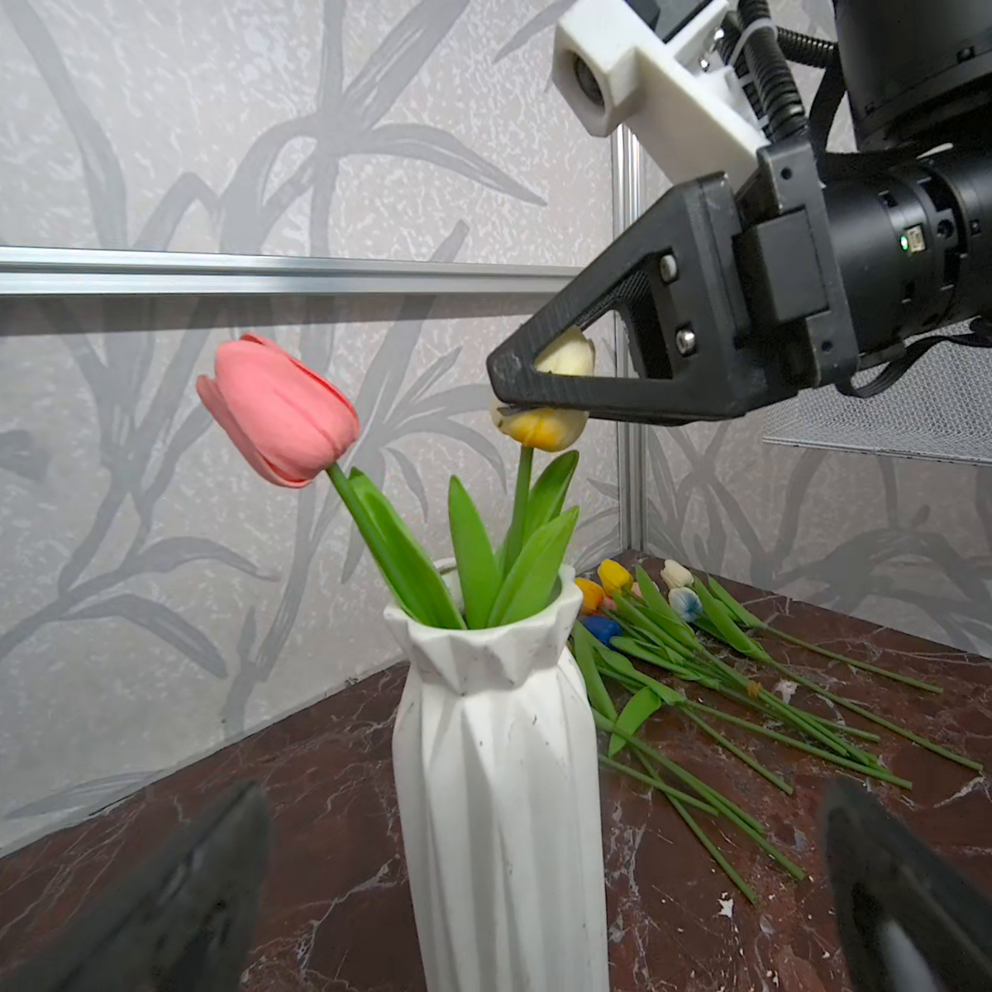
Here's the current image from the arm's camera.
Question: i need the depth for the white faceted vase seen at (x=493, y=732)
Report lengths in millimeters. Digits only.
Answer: 187

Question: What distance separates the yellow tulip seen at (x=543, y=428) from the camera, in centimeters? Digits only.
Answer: 19.6

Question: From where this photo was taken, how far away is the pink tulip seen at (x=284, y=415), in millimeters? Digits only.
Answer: 161

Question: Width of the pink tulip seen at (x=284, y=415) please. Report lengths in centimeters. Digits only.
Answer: 3.0

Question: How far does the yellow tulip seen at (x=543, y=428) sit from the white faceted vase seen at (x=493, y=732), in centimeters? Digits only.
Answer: 9.8

